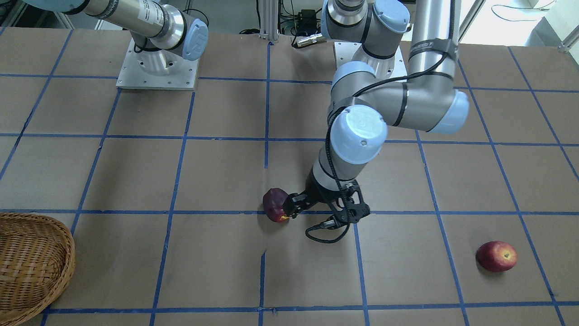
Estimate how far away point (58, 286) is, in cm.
68.2
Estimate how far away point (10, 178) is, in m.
0.865
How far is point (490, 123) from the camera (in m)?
1.042
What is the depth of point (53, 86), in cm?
103.7
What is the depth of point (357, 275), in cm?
78.1
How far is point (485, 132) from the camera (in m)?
1.029
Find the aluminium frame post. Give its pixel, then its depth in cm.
(269, 8), 108.8 cm
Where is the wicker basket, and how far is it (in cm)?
(37, 264), 74.0 cm
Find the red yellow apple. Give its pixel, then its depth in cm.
(492, 255), 76.6 cm
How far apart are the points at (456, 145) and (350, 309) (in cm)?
60.7
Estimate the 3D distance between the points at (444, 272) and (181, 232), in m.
0.681
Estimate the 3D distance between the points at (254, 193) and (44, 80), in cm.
81.9
